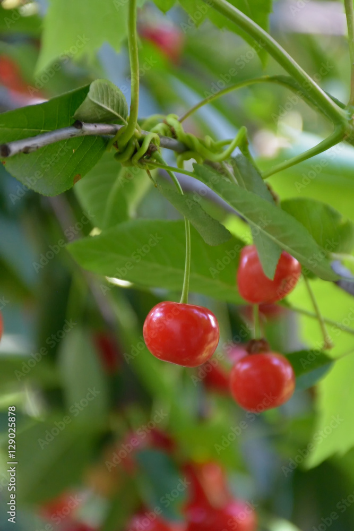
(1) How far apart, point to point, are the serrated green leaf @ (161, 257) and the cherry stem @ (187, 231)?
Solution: 4.4 cm
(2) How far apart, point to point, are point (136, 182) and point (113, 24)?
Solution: 7.5 cm
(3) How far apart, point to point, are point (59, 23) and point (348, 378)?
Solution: 18.2 cm
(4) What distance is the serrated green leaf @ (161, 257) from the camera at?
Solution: 26.6 cm
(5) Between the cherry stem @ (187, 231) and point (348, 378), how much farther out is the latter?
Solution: 10.9 cm
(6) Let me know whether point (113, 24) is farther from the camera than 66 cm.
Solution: nope
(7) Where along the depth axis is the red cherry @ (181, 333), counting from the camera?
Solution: 21.9 cm
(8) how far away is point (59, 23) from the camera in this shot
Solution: 32.5 cm
